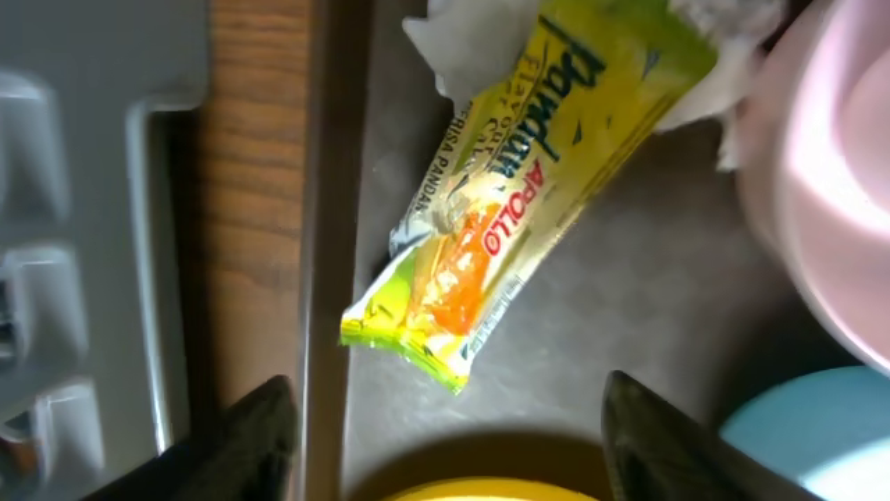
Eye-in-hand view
[request] What's the distance to the snack wrapper at (x=501, y=209) from the camera position, in cm? Reply in plain English.
[reply] In this image, the depth of the snack wrapper at (x=501, y=209) is roughly 12.4 centimetres.
[request] For the tool to point directly at the snack wrapper at (x=501, y=209), does it move up or down in the camera picture? Reply in plain English.
[reply] In the wrist camera frame, the gripper points at the snack wrapper at (x=501, y=209) by going up.
[request] Alignment to the white napkin at (x=458, y=35), two components please: lateral and vertical. [cm] Reply in plain English.
[reply] Depth aside, aligning with the white napkin at (x=458, y=35) needs a move of 0.4 centimetres right and 7.3 centimetres up.
[request] gap between jaw tips and the dark tray at (x=654, y=306), in cm? Reply in plain English.
[reply] Distance from the claw tips to the dark tray at (x=654, y=306) is estimated at 9.3 centimetres.
[request] State whether the snack wrapper at (x=501, y=209) appears left or right of the gripper. Reply in plain English.
[reply] Measured against the claw, the snack wrapper at (x=501, y=209) lies right.
